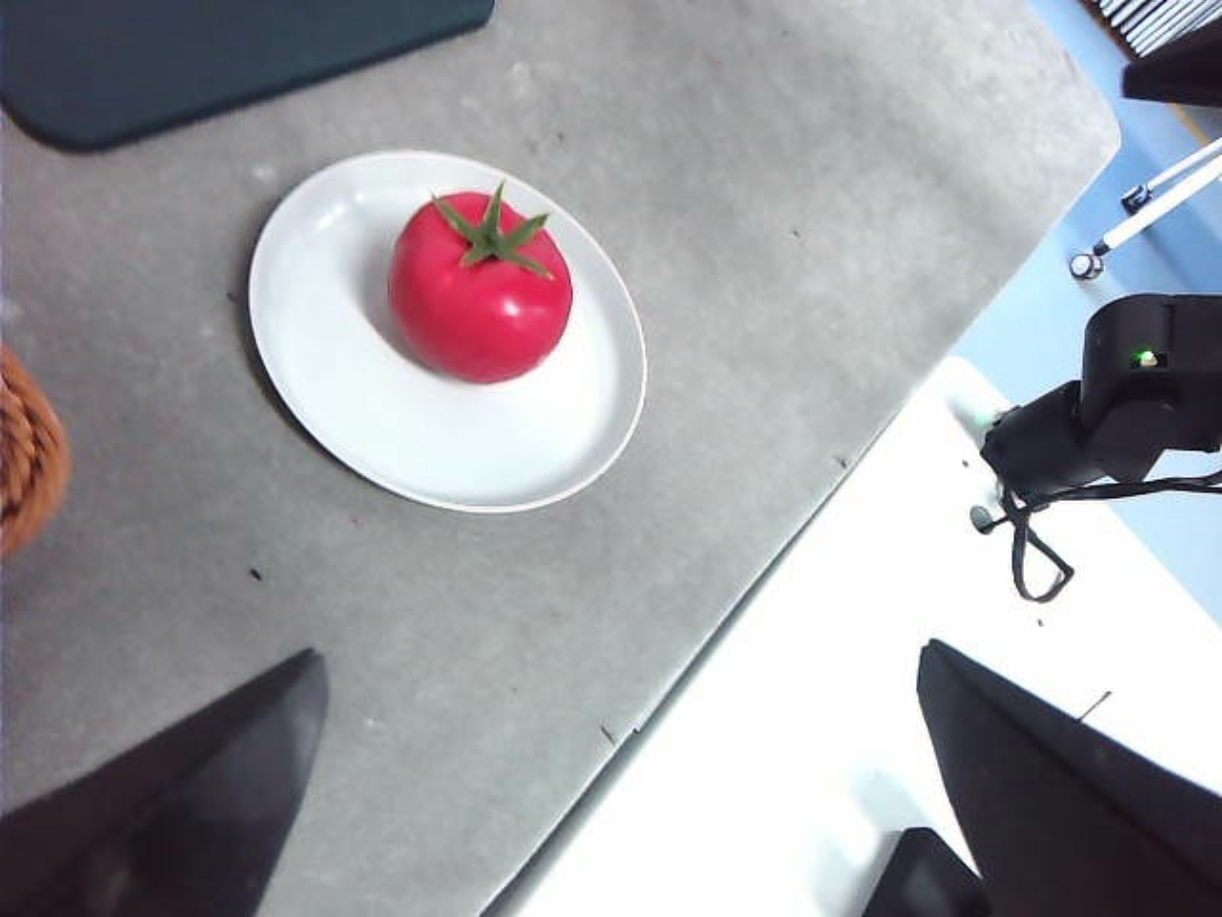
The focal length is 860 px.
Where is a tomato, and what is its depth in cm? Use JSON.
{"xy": [482, 285], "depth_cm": 35.6}
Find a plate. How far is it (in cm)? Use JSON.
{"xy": [520, 444], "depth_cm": 41.1}
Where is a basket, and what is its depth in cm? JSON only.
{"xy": [35, 457], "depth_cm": 26.1}
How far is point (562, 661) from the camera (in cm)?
38.3
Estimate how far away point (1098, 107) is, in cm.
85.7
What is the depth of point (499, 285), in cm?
35.8
